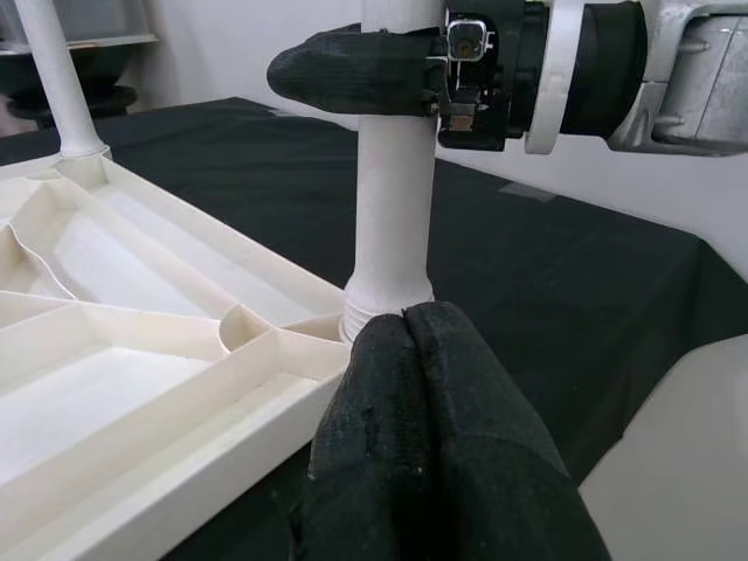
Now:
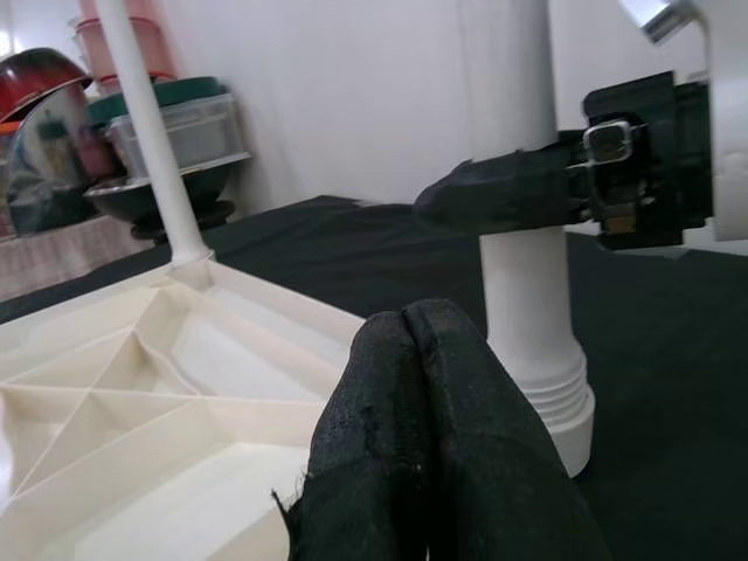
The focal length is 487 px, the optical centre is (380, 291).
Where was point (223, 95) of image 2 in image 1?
out of view
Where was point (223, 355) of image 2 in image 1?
[114, 257]
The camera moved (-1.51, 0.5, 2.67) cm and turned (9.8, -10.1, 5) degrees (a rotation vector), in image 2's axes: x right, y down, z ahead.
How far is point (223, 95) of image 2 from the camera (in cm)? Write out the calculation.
Match in image 1: out of view, so can't triangulate
Depth ≈ 114.0 cm
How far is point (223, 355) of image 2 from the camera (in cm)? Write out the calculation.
Match in image 1: (114, 257)
Lens distortion: small
Corrected for the turn = (114, 257) rotated by (-9.8, 10.1, -5) degrees = (217, 358)
Shift in x = 217 − 223 = -6 px, too small to triangulate
Depth ≈ 35.9 cm
